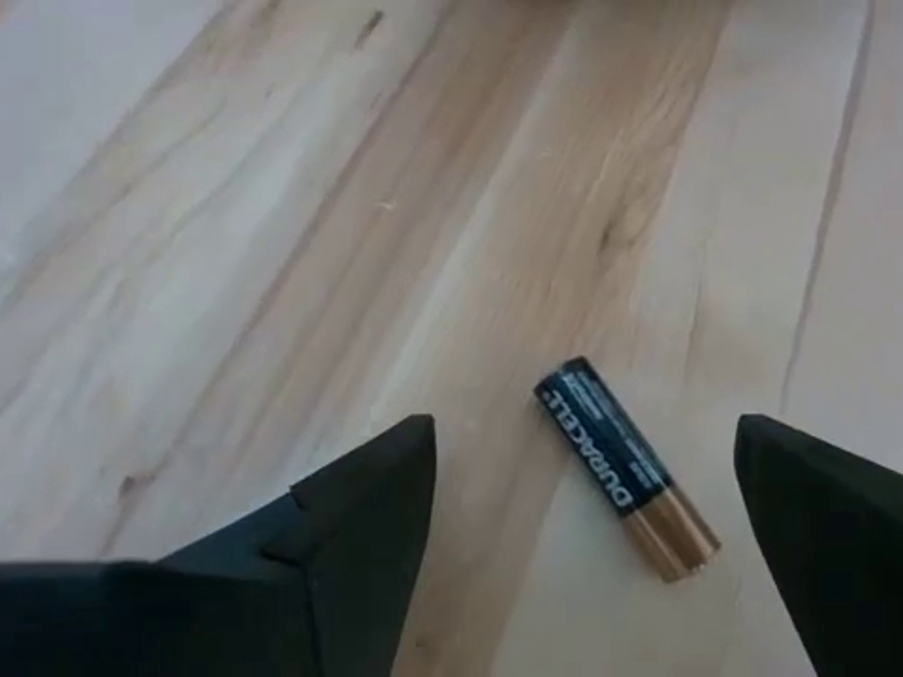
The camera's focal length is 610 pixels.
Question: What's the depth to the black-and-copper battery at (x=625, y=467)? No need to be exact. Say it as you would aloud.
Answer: Five inches

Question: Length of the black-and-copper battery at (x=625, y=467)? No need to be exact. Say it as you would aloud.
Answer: Two inches

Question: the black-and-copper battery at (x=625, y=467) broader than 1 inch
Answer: No

